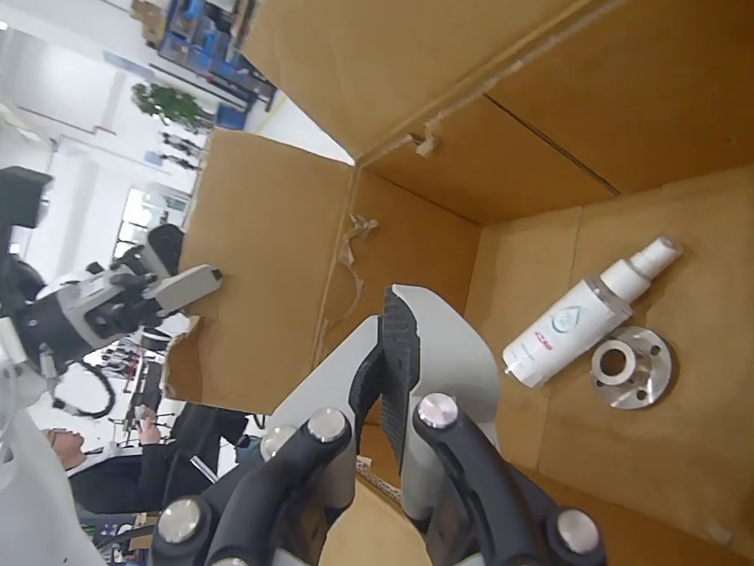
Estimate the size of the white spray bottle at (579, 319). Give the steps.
Real span ≈ 13.8 cm
Edge pixels: (511, 374), (674, 244)
Apparent span = √((674 - 511)² + (374 - 244)²) = 208 px
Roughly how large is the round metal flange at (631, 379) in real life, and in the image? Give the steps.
Real span ≈ 5.4 cm
Edge pixels: (631, 327), (631, 409)
Apparent span = 409 - 327 = 82 px
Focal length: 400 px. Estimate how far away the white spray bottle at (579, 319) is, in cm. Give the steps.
Distance from the camera = focal length · real span / apparent span = 400 · 13.8 / 208 = 26.5 cm
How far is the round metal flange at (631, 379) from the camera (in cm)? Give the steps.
Distance from the camera = focal length · real span / apparent span = 400 · 5.4 / 82 = 26.3 cm
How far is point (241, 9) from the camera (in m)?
4.300
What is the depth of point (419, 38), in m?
0.213
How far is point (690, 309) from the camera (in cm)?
23.9
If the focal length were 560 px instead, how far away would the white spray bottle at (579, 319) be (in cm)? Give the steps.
Distance from the camera = focal length · real span / apparent span = 560 · 13.8 / 208 = 37.2 cm
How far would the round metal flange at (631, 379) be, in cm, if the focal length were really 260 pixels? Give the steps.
Distance from the camera = focal length · real span / apparent span = 260 · 5.4 / 82 = 17.1 cm
